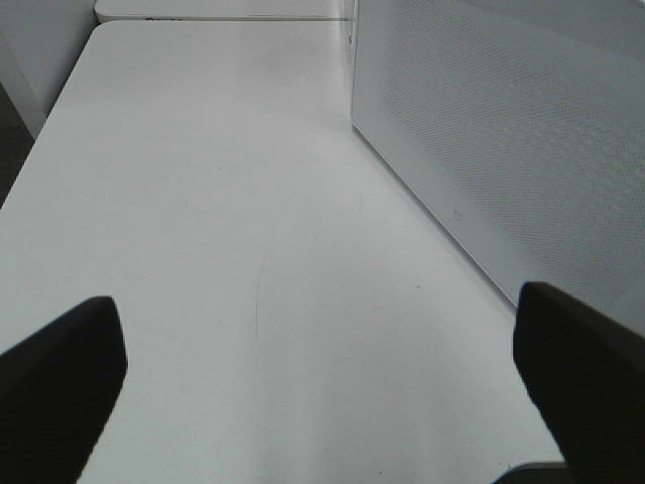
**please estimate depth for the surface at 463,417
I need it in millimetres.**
355 millimetres.

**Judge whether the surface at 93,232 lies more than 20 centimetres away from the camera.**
Yes.

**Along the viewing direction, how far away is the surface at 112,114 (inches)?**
22 inches, roughly.

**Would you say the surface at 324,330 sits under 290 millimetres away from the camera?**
No.

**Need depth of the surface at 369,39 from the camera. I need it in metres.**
Its depth is about 0.45 metres.

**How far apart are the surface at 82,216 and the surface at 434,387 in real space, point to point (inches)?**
Just about 14 inches.

